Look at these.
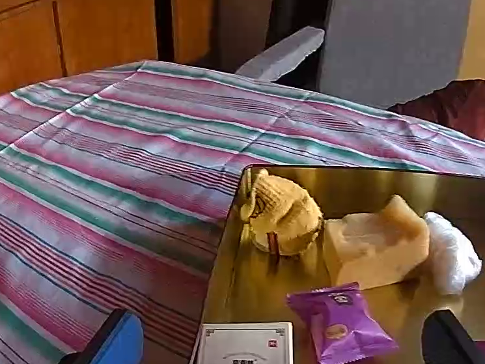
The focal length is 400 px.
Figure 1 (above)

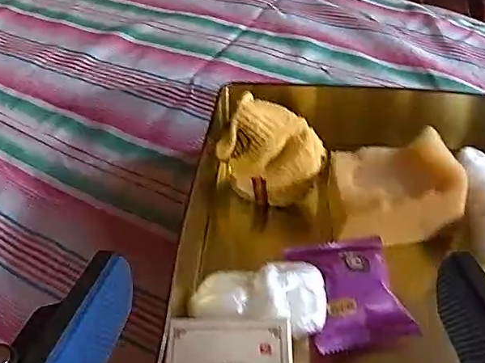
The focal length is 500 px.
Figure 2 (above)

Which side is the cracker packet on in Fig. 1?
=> Right.
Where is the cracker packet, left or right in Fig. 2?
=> Right.
